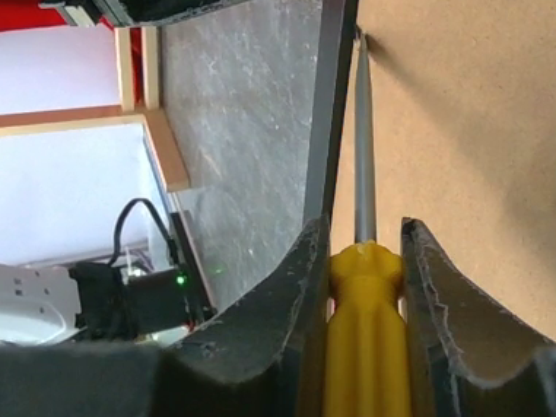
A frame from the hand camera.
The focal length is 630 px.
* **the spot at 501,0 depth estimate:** 5.3 inches
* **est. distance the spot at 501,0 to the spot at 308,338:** 3.7 inches
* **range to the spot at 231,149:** 18.7 inches
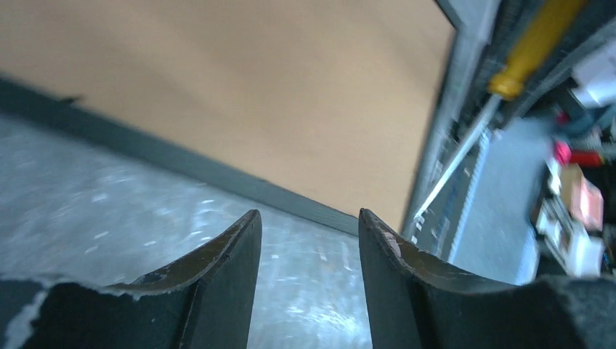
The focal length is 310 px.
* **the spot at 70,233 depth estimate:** 8.1 inches
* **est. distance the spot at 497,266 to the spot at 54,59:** 30.2 inches
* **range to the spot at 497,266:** 25.9 inches
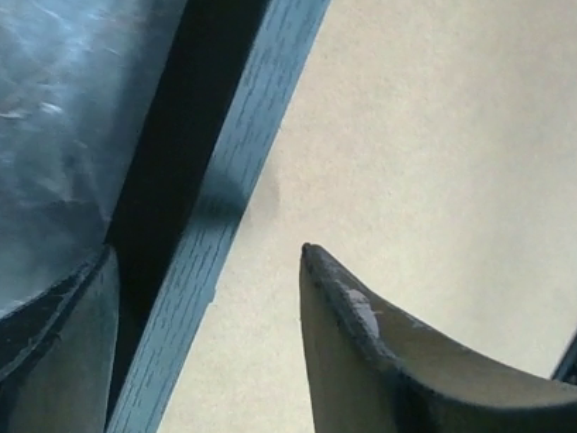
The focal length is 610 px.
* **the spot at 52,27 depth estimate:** 4.6 inches
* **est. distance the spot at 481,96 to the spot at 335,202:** 3.3 inches
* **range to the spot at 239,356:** 8.3 inches
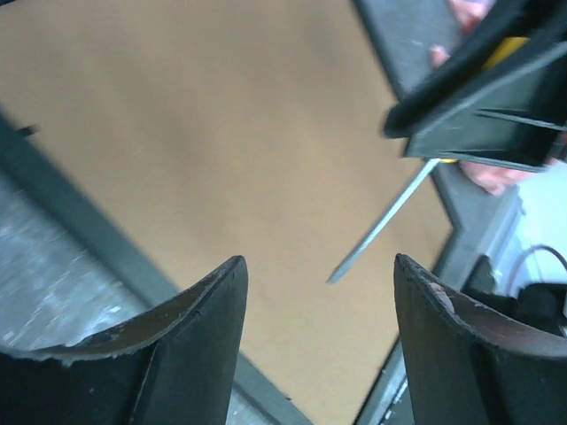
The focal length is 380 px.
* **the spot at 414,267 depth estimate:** 4.6 inches
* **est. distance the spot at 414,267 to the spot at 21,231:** 8.5 inches
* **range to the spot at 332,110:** 14.1 inches
